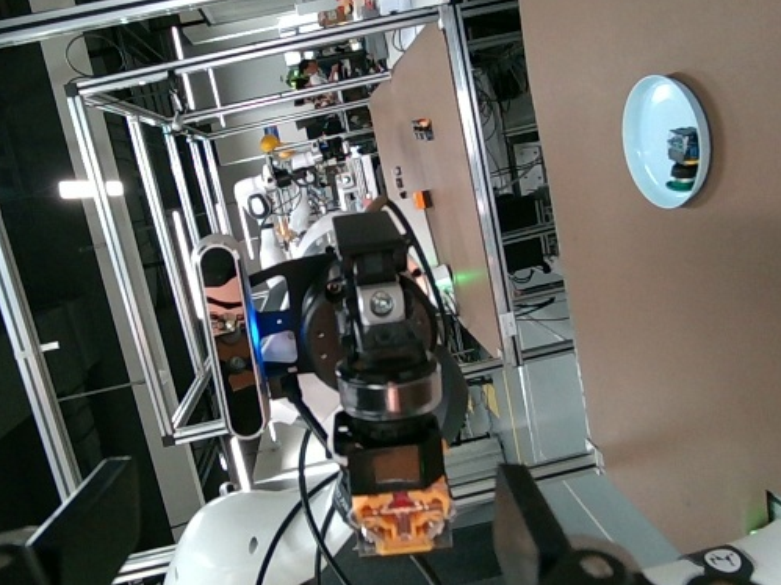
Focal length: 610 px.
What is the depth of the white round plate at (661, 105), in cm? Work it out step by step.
Physical size ≈ 17.6 cm
Opposite edges: (666, 77), (666, 207)
Size in pixels = 207 - 77 = 130 px
Distance from the camera = focal length * physical size / size in pixels = 610 * 17.6 / 130 = 82.6 cm
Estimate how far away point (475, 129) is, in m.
1.91
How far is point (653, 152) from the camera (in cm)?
87.5
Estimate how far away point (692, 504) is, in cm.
98.7
